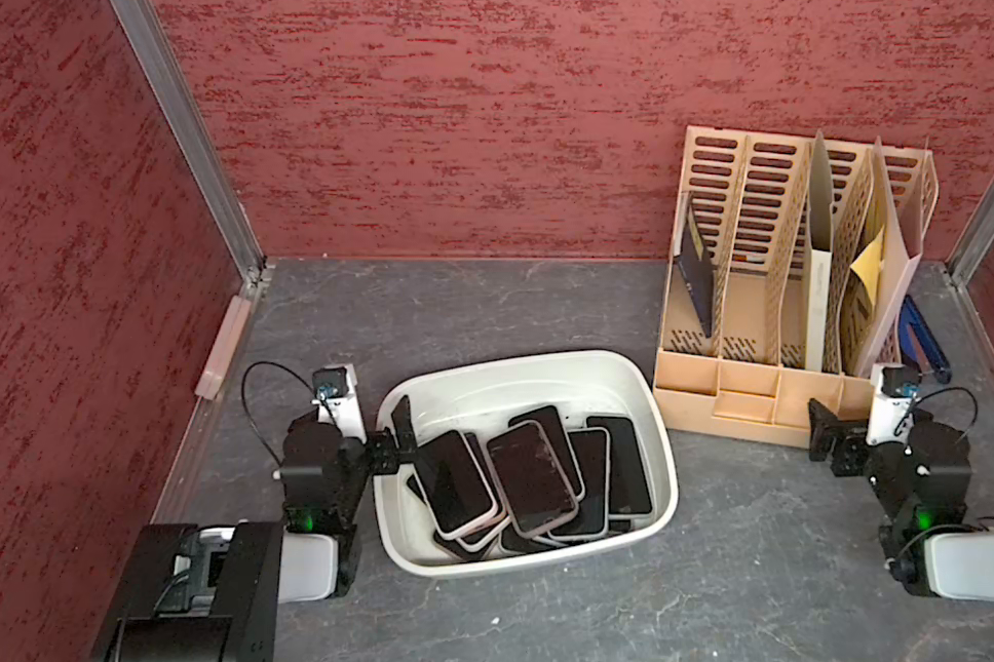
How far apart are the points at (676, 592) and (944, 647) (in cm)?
30.9
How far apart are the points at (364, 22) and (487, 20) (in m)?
0.16
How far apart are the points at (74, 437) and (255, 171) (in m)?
0.48
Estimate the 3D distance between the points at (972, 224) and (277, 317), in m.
1.12
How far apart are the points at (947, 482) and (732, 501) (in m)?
0.31
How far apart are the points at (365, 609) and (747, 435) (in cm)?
53.9
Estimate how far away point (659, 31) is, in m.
0.95
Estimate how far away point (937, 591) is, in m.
0.69
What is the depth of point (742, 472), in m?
0.99
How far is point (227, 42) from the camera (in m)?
0.97
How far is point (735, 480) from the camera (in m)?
0.99
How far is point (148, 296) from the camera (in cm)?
97.9
